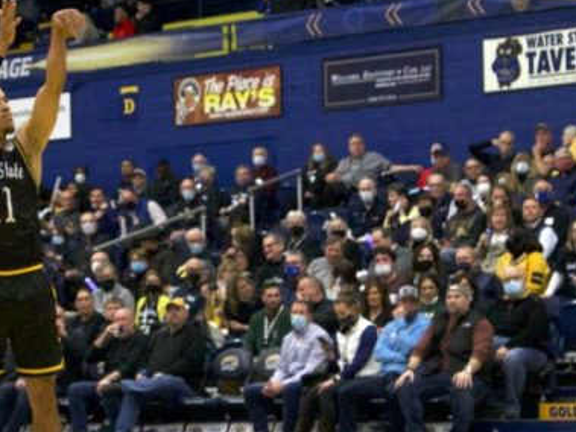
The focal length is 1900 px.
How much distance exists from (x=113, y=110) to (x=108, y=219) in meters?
4.10

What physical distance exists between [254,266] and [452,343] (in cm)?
450

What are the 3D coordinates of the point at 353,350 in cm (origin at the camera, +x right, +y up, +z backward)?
(56, -116, -1656)

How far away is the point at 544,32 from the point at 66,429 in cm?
845

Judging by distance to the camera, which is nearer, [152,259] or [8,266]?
[8,266]

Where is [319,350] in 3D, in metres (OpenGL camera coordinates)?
(0.28, -1.17, -16.60)

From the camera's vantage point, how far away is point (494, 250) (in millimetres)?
18011

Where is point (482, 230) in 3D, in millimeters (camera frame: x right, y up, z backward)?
(1888, -140, -18711)

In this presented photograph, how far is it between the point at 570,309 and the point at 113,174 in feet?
40.0

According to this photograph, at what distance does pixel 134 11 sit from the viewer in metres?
28.3

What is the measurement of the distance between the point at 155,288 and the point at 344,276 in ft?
8.75

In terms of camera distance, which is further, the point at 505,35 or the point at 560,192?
the point at 505,35

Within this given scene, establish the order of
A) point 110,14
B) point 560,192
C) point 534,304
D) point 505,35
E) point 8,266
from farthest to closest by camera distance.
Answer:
point 110,14, point 505,35, point 560,192, point 534,304, point 8,266

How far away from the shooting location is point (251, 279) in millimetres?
19038

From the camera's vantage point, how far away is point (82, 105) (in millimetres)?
28052

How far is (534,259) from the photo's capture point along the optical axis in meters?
17.0

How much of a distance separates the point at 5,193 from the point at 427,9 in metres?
16.9

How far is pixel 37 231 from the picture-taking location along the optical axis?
8.09 meters

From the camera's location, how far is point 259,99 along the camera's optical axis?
85.8 ft

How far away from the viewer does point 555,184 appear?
782 inches

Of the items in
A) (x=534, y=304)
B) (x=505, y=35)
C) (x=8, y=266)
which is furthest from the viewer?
(x=505, y=35)

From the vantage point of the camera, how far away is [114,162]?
1087 inches

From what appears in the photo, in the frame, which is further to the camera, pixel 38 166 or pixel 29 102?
pixel 29 102
